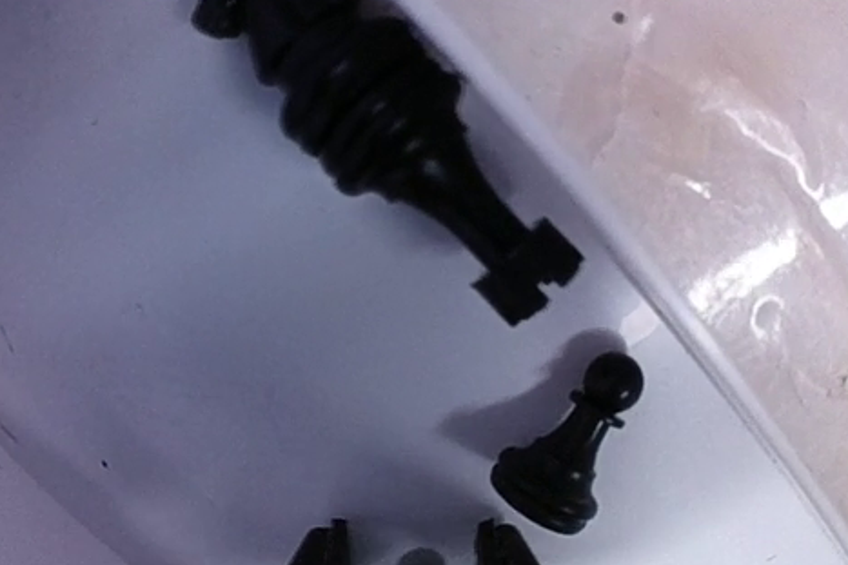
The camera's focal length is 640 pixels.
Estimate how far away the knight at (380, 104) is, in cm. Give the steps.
Actual size ≈ 1.6 cm
Edge pixels: (320, 164), (431, 56)
Size in the image = sqrt((431 - 320)^2 + (164 - 56)^2) = 155 px
Distance from the camera = focal length * actual size / size in the image = 640 * 1.6 / 155 = 6.6 cm
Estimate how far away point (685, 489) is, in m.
0.091
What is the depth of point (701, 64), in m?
0.076
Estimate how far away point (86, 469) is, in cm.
9.5
